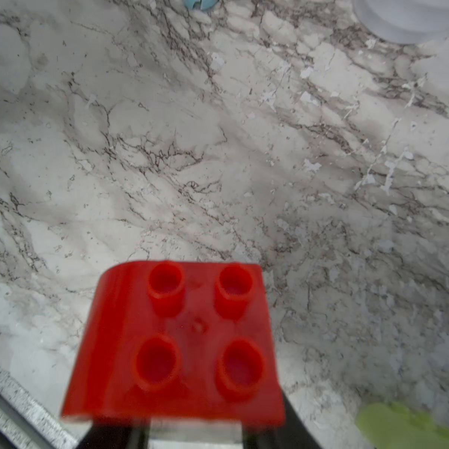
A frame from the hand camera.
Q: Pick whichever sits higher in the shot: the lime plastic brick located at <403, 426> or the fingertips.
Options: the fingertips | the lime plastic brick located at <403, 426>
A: the fingertips
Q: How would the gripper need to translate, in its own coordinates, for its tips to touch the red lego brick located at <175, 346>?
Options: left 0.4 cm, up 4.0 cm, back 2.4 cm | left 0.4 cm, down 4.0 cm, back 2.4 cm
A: left 0.4 cm, up 4.0 cm, back 2.4 cm
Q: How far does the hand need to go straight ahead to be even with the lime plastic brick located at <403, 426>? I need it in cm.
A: 2.6 cm
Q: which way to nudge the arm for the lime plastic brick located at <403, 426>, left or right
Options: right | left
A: right
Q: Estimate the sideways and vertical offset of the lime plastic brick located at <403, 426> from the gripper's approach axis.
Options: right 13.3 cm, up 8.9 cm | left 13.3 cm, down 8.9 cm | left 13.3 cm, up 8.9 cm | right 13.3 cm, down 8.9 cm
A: right 13.3 cm, down 8.9 cm
